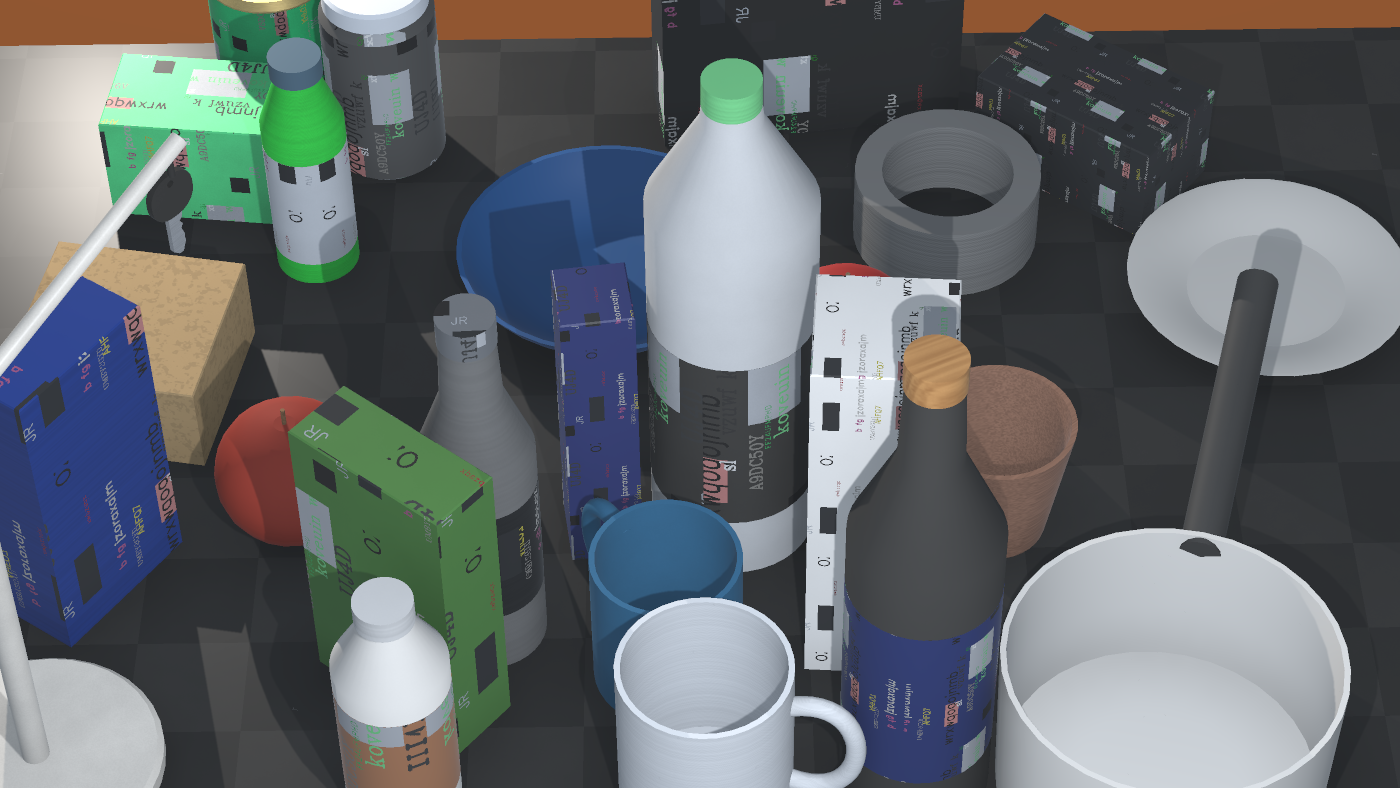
- dist the point at (182, 30) to the pot at (1176, 636): 1.0 m
- sensor-to-point at (222, 104) distance: 2.0 m
- the bottle at (733, 317) depth from viewpoint: 1.7 m
- the bottle at (733, 317) → the mug at (716, 691) length: 0.2 m
- nearer item, the point at (955, 12) vs the point at (1332, 675): The point at (1332, 675)
